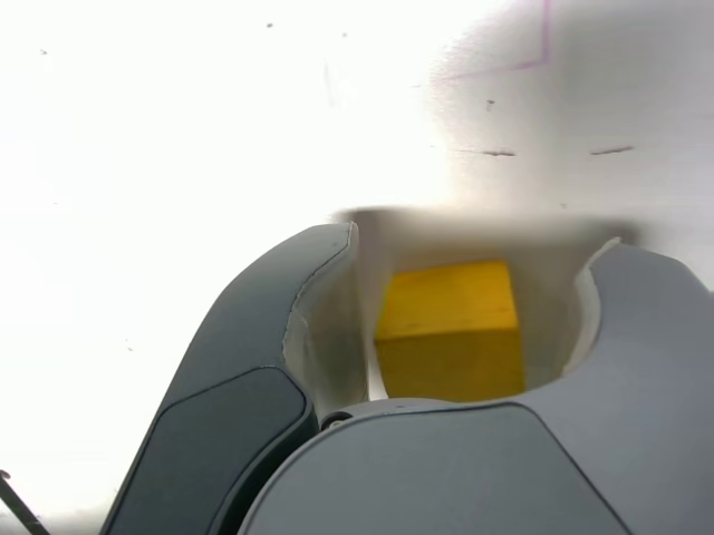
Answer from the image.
[request] Report the depth value at the spot at pixel (405,386). Measure in m.
[reply] 0.127m
[request] Point to the yellow cube, then give the depth in m.
[reply] (452,329), 0.118m
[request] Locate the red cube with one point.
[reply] No red cube in view, so I can't say.
